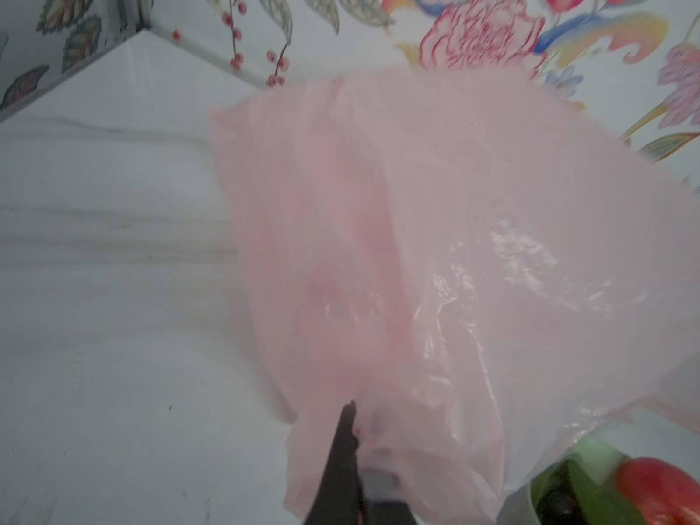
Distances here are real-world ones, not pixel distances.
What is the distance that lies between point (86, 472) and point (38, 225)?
0.176m

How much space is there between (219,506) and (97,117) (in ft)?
1.134

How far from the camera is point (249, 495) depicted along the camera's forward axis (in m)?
0.210

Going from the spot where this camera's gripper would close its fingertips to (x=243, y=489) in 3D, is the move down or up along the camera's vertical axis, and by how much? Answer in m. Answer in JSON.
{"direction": "down", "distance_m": 0.099}

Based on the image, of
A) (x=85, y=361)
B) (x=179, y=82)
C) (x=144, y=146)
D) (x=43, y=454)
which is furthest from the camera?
(x=179, y=82)

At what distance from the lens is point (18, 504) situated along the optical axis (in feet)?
0.565

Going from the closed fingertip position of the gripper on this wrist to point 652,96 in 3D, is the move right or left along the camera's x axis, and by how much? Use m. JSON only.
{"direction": "right", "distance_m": 0.412}

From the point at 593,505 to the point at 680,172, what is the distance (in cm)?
53.2

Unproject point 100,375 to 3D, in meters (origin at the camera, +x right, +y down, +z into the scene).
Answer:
(-0.171, 0.072, 0.210)

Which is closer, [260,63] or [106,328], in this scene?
[106,328]

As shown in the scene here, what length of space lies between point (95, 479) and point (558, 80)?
604 millimetres

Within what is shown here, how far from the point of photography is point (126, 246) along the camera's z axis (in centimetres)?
25.5

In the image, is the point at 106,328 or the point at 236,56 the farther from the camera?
the point at 236,56

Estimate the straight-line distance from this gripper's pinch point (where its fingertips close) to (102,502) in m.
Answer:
0.194

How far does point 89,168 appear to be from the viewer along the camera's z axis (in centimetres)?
27.2

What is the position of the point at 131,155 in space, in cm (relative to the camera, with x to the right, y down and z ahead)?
(-21.4, -9.8, 29.4)

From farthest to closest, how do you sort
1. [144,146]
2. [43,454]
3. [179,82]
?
[179,82], [144,146], [43,454]

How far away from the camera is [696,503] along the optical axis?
0.733ft

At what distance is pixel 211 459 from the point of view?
0.695 feet

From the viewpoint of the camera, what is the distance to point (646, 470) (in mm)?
248

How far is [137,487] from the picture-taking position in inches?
7.56

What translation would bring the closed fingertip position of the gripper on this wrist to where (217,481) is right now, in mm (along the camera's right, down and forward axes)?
(-92, 91, 112)

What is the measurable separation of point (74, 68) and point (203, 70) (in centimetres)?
15.2

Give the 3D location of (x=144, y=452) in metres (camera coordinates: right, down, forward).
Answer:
(-0.134, 0.116, 0.201)

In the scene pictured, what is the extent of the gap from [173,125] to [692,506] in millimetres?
570

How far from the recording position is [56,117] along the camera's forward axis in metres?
0.283

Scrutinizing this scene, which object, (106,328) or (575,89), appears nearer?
(106,328)
